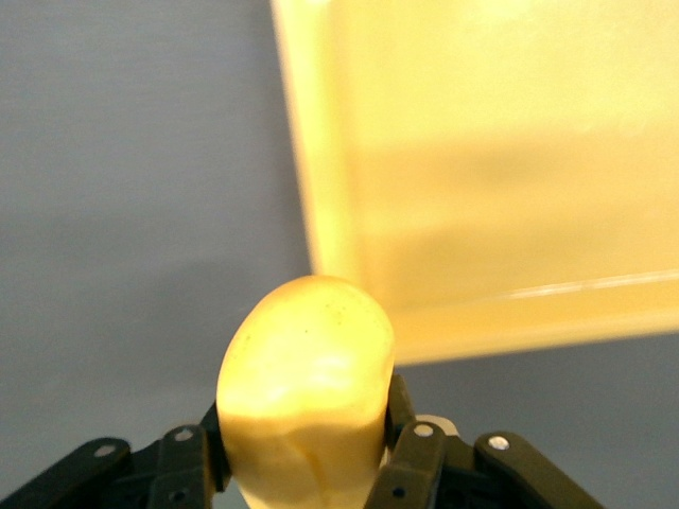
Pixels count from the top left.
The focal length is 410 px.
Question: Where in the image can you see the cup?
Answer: I don't see any cup in this image.

Question: Can the camera see the lumpy yellow potato right now?
Answer: yes

Question: what is distance of the spot at [404, 441] to the camera
Give it in millimeters.
Answer: around 110 mm

